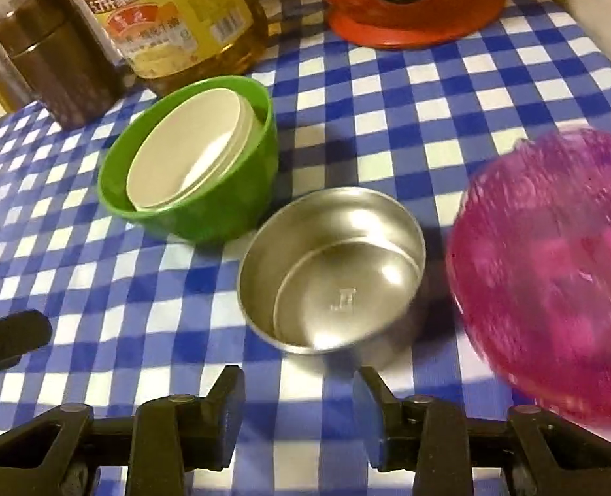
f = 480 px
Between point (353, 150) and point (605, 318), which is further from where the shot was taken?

Point (353, 150).

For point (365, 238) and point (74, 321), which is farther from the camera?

Point (74, 321).

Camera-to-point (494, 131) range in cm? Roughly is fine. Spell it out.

Thirty-six centimetres.

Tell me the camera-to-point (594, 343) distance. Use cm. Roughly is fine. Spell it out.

Twenty-four centimetres.

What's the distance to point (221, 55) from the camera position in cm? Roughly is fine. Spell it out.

Forty-nine centimetres.

